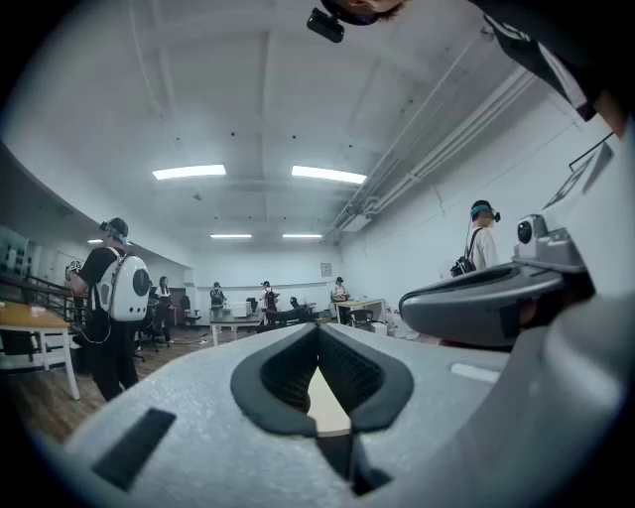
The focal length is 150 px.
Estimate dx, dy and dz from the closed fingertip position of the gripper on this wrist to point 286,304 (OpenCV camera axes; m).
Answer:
(-1.102, 1.843, 4.937)

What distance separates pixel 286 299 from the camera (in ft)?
16.724

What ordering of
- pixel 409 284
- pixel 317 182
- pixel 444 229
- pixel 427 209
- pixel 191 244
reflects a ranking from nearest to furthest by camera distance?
pixel 444 229
pixel 427 209
pixel 409 284
pixel 317 182
pixel 191 244

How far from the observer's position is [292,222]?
4.683 metres

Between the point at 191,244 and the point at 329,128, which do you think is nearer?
the point at 329,128

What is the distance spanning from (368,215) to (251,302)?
14.790ft

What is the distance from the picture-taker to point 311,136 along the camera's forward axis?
2246 mm

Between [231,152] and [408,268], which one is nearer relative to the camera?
[231,152]

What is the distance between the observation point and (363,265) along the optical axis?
4434 millimetres

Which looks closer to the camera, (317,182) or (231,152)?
(231,152)

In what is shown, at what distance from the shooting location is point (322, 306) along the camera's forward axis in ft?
17.599

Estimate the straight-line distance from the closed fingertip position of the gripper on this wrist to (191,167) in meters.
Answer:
2.499

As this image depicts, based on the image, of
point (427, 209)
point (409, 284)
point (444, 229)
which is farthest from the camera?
point (409, 284)

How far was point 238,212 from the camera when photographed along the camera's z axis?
390.1 cm

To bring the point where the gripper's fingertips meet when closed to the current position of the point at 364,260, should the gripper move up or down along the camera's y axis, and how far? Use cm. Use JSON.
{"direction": "down", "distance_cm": 25.7}

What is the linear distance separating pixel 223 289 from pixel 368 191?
5370 mm

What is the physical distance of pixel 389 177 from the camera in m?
3.000

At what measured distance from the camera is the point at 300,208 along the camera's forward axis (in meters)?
4.129

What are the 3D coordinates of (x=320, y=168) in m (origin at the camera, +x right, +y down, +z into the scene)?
(0.051, -1.188, 2.020)

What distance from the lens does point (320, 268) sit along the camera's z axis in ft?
18.736

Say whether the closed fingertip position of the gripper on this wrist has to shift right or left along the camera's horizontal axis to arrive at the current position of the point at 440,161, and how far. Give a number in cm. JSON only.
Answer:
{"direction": "right", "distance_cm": 186.6}

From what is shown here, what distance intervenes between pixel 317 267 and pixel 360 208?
287.2 cm

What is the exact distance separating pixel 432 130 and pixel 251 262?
5.973 metres

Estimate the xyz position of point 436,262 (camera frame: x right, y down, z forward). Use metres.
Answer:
(2.055, 0.214, 2.215)

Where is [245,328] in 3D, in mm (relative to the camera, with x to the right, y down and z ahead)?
(-2304, 2533, 4242)

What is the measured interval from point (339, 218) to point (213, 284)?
4677mm

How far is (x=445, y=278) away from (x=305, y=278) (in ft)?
14.289
